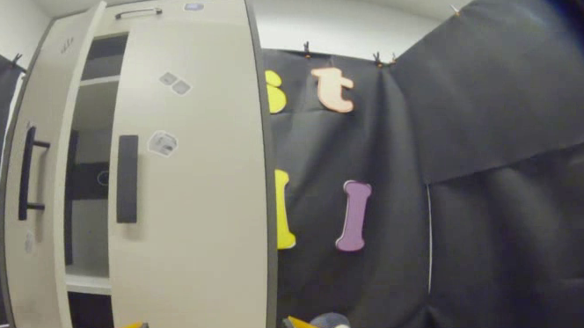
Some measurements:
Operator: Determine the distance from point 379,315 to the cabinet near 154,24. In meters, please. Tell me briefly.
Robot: 1.365 meters or so.
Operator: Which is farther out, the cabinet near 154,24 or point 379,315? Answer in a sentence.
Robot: Point 379,315 is the farther one.
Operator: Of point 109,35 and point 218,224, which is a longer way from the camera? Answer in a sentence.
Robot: Point 109,35 lies farther out.
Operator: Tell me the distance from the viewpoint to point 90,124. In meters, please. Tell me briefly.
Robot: Around 0.635 meters.
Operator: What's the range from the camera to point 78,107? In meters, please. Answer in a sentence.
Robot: That's 0.522 meters.
